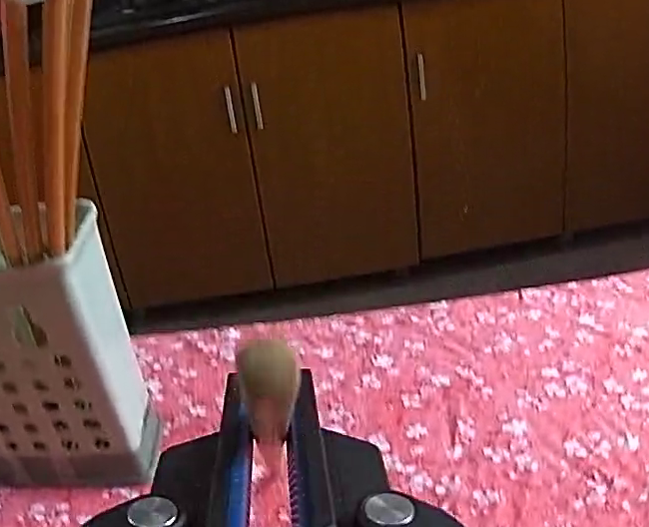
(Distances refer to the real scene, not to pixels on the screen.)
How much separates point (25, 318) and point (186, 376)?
0.154m

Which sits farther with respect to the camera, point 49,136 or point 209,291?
point 209,291

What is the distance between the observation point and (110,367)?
11.11 inches

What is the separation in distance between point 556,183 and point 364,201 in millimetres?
524

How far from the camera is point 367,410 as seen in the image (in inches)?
13.83

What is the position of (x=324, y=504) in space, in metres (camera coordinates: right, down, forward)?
(0.000, 0.031, 0.076)

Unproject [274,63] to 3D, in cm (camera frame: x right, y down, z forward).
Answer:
(-10.8, -44.3, 131.6)

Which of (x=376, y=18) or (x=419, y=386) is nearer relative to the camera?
(x=419, y=386)

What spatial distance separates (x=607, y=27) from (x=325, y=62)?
0.728 metres

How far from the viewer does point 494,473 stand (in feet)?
0.979

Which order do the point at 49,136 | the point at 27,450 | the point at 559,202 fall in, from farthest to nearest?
the point at 559,202, the point at 27,450, the point at 49,136

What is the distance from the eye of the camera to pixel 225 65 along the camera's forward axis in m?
1.305

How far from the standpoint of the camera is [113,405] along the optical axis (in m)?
0.286

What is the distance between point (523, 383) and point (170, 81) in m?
1.160

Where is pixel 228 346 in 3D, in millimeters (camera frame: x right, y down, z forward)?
(-65, 57, 417)

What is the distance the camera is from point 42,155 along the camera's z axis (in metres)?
0.202

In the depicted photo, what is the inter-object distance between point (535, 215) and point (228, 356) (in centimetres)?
135.5

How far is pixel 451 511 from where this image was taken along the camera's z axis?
280 mm

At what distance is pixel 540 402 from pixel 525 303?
0.345 ft

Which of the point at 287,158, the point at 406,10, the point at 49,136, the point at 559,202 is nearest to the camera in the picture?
the point at 49,136

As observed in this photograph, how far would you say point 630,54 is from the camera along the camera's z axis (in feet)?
4.575

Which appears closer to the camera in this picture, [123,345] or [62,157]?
[62,157]

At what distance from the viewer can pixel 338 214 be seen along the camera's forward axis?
151.8cm
